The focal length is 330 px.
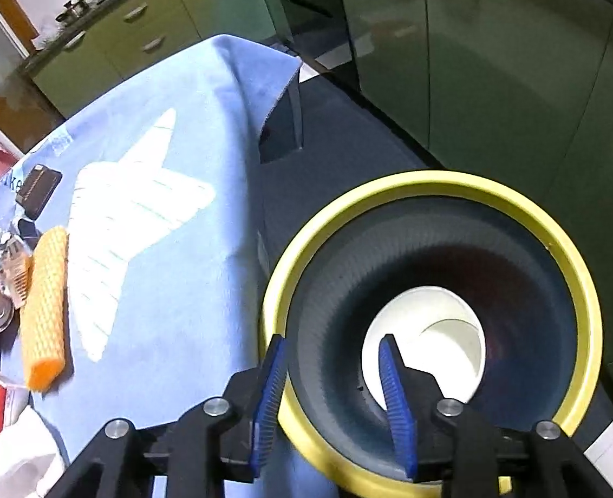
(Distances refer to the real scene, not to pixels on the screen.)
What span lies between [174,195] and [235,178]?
0.05 meters

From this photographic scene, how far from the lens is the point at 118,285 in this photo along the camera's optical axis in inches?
8.40

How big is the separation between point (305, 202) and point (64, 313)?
0.93 metres

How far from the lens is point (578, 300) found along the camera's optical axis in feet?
0.55

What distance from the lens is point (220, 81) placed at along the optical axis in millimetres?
291

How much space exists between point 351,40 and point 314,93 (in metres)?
0.43

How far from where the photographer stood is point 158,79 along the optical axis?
0.32 m

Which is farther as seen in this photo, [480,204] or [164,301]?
[480,204]

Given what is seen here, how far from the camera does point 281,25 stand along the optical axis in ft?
4.86

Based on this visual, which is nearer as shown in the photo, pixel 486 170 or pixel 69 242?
pixel 69 242

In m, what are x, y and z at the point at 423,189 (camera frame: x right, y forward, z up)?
(0.088, 0.240, 0.046)

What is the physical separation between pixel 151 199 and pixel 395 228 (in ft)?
0.64

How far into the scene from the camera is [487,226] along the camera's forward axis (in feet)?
0.77

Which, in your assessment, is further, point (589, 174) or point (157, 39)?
point (157, 39)

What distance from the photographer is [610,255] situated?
1.426ft

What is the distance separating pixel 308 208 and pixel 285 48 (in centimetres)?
113.6

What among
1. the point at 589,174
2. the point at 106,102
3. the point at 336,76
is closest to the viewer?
the point at 106,102

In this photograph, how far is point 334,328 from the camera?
10.00 inches

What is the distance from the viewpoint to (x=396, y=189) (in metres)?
0.24

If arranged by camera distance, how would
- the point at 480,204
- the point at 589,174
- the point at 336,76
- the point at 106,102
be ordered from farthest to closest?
the point at 336,76, the point at 589,174, the point at 106,102, the point at 480,204

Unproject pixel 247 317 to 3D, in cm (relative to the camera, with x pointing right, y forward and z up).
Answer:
(-3.5, 19.1, -4.0)

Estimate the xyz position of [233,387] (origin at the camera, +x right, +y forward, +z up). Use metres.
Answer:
(-0.022, 0.090, -0.040)

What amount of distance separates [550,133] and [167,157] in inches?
23.87
